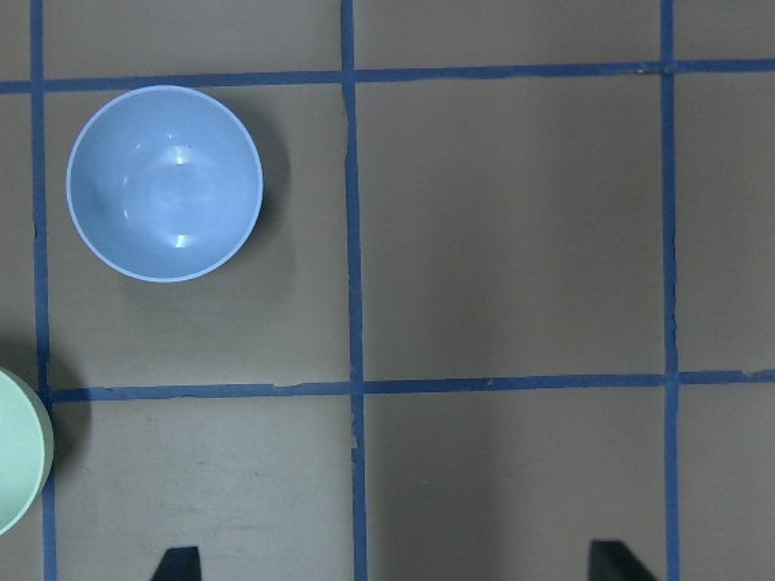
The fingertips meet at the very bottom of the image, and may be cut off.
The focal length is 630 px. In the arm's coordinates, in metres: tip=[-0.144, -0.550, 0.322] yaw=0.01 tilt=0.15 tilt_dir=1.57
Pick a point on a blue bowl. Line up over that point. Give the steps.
Blue bowl: at (163, 181)
Where the gripper would land: (361, 421)
Offset right in the image ≈ -0.147 m
Offset up in the image ≈ 0.187 m
Image right, in the arm's axes = (cos(yaw), sin(yaw)) = (cos(0.01), sin(0.01)) = (1.000, 0.010)
Image up, in the arm's axes = (-sin(yaw), cos(yaw)) = (-0.010, 1.000)
Move = offset right * image right + offset up * image up = -0.147 * (1.000, 0.010) + 0.187 * (-0.010, 1.000) = (-0.149, 0.186) m
Goal = tip + move = (-0.144, -0.550) + (-0.149, 0.186) = (-0.293, -0.364) m
Length of the move = sqrt((-0.149)^2 + 0.186^2) = 0.238 m
Lined up to begin with (within 0.02 m)? 0.238 >= 0.02, so no
